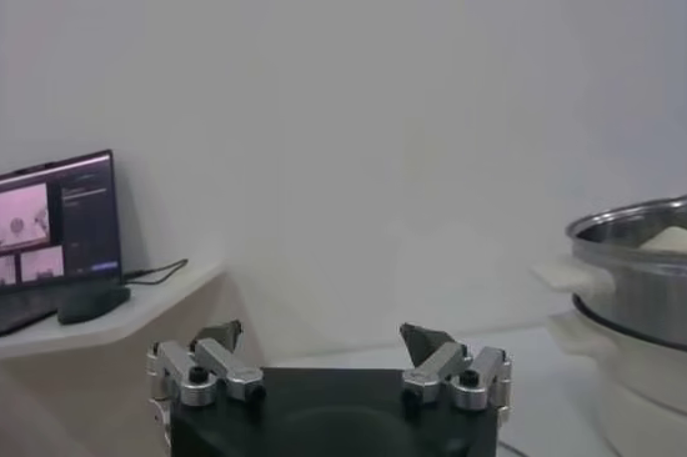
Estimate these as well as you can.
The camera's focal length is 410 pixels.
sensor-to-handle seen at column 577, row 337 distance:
0.385 m
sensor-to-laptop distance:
0.807 m
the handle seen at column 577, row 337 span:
0.069 m
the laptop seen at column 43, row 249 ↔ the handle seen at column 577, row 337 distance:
0.887 m
